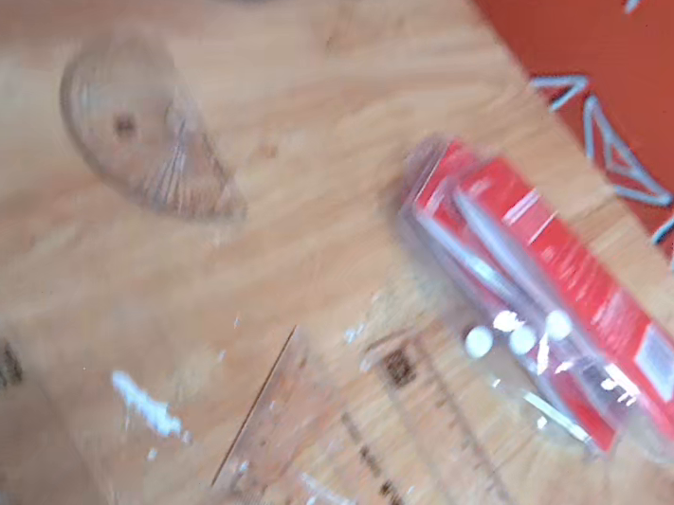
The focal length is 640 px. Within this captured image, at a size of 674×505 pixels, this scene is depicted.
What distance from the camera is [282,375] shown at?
25.1 cm

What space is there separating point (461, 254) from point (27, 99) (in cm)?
19.9

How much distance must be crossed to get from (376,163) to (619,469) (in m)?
0.20

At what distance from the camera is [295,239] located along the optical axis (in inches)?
11.46

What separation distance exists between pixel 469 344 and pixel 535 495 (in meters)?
0.07

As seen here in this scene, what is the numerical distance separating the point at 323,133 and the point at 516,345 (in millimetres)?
143

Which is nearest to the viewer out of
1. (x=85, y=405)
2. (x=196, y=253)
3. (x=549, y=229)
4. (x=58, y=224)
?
(x=85, y=405)

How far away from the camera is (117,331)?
0.757ft

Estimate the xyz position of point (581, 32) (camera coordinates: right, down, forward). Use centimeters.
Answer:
(20.7, -17.2, 52.5)

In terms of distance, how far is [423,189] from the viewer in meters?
0.33

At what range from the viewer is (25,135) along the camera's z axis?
0.838ft

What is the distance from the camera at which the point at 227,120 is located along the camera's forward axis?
1.019ft

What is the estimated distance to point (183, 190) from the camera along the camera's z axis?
27.6 centimetres

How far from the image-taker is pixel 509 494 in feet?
0.89

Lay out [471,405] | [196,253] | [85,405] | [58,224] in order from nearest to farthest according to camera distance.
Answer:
1. [85,405]
2. [58,224]
3. [196,253]
4. [471,405]

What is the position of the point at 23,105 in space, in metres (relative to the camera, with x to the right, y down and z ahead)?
(-0.119, -0.052, 0.262)

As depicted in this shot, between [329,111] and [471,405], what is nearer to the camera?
[471,405]

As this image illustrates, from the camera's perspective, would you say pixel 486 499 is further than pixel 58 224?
Yes

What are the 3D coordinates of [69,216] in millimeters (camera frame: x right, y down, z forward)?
(-97, -12, 246)

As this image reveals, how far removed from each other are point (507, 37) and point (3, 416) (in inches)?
19.88

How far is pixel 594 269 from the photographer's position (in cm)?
34.3

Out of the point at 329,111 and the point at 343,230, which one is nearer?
the point at 343,230

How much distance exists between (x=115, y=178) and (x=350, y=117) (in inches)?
5.50
